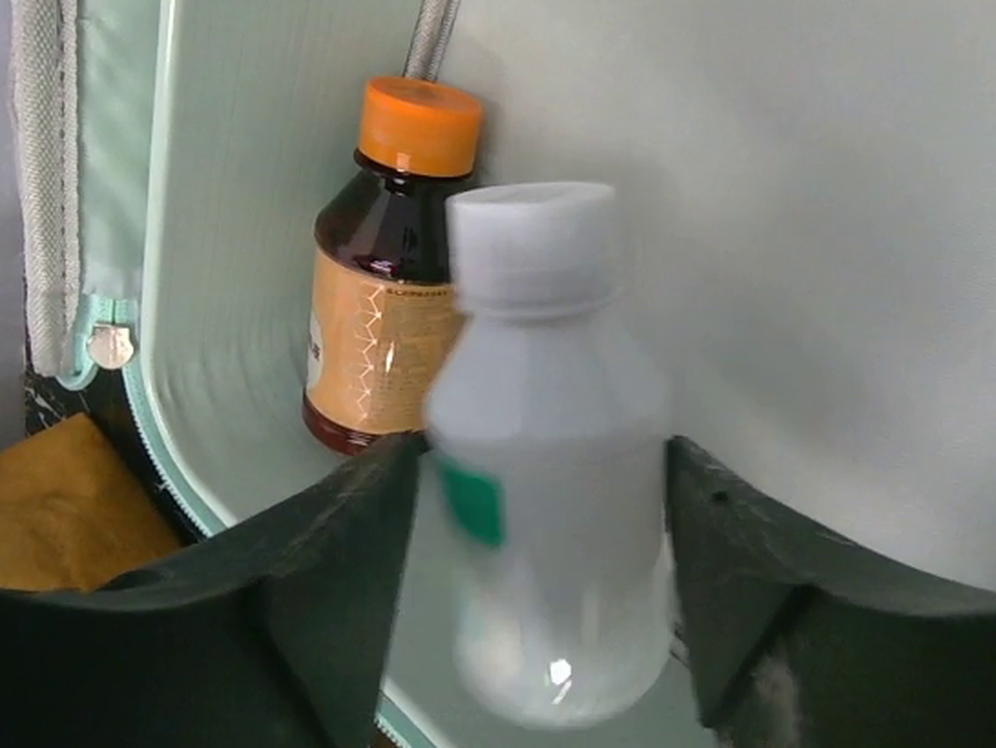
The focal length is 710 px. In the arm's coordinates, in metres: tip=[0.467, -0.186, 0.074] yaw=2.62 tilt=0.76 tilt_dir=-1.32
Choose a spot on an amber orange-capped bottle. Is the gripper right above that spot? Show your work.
Amber orange-capped bottle: pixel (383, 325)
Spot straight below the gripper: (537, 452)
Offset right in the picture ≈ -0.053 m
Offset up in the picture ≈ 0.016 m
Picture right, in the arm's axes = (cos(yaw), sin(yaw)) = (cos(2.62), sin(2.62)) = (-0.867, 0.498)
Picture up, in the arm's axes = (-sin(yaw), cos(yaw)) = (-0.498, -0.867)
Move = offset right * picture right + offset up * picture up = -0.053 * (-0.867, 0.498) + 0.016 * (-0.498, -0.867) = (0.038, -0.040) m
Goal = tip + move = (0.467, -0.186) + (0.038, -0.040) = (0.505, -0.226) m
Length of the move = sqrt(0.038^2 + (-0.040)^2) = 0.055 m
Lined up (within 0.02 m)? 0.055 >= 0.02, so no
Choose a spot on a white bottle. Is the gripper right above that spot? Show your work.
White bottle: pixel (549, 404)
Spot straight below the gripper: (537, 452)
Offset right in the picture ≈ 0.012 m
Offset up in the picture ≈ 0.019 m
Picture right, in the arm's axes = (cos(yaw), sin(yaw)) = (cos(2.62), sin(2.62)) = (-0.867, 0.498)
Picture up, in the arm's axes = (-sin(yaw), cos(yaw)) = (-0.498, -0.867)
Move = offset right * picture right + offset up * picture up = 0.012 * (-0.867, 0.498) + 0.019 * (-0.498, -0.867) = (-0.020, -0.010) m
Goal = tip + move = (0.467, -0.186) + (-0.020, -0.010) = (0.447, -0.196) m
Length of the move = sqrt((-0.020)^2 + (-0.010)^2) = 0.022 m
Lined up (within 0.02 m)? 0.022 >= 0.02, so no
